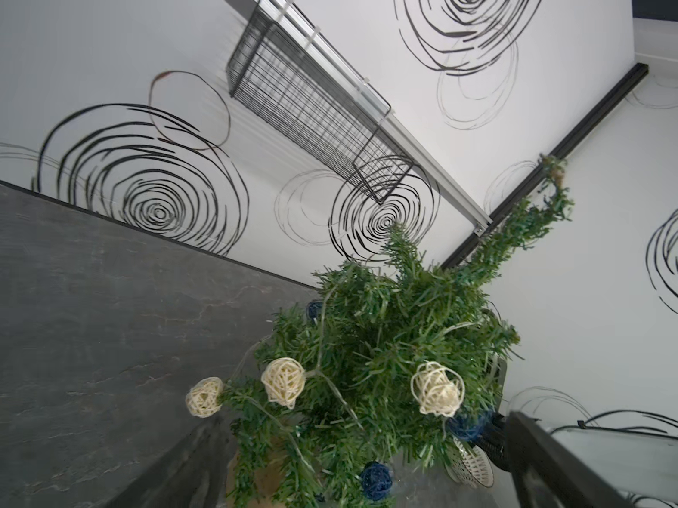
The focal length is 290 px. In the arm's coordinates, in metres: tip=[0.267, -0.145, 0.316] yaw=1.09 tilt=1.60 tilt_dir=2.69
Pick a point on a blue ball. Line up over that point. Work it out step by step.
Blue ball: pixel (377, 481)
Going straight down, the gripper lands: below the picture
Gap right in the picture ≈ 0.129 m
Gap up in the picture ≈ 0.084 m
Picture right, in the arm's axes = (cos(yaw), sin(yaw)) = (cos(1.09), sin(1.09)) = (0.462, 0.887)
Picture up, in the arm's axes = (-sin(yaw), cos(yaw)) = (-0.887, 0.462)
Move = gap right × picture right + gap up × picture up = 0.129 × (0.462, 0.887) + 0.084 × (-0.887, 0.462) = (-0.015, 0.153) m
Target = tip + move = (0.267, -0.145) + (-0.015, 0.153) = (0.252, 0.008) m
Distance to move = √((-0.015)² + 0.153²) = 0.154 m
Lined up already (within 0.02 m)? 0.154 ≥ 0.02, so no
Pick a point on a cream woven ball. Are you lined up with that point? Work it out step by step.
Cream woven ball: pixel (202, 397)
Going straight down, the gripper lands: below the picture
Gap right in the picture ≈ -0.024 m
Gap up in the picture ≈ 0.116 m
Picture right, in the arm's axes = (cos(yaw), sin(yaw)) = (cos(1.09), sin(1.09)) = (0.462, 0.887)
Picture up, in the arm's axes = (-sin(yaw), cos(yaw)) = (-0.887, 0.462)
Move = gap right × picture right + gap up × picture up = -0.024 × (0.462, 0.887) + 0.116 × (-0.887, 0.462) = (-0.114, 0.032) m
Target = tip + move = (0.267, -0.145) + (-0.114, 0.032) = (0.153, -0.113) m
Distance to move = √((-0.114)² + 0.032²) = 0.118 m
Lined up (within 0.02 m)? 0.118 ≥ 0.02, so no
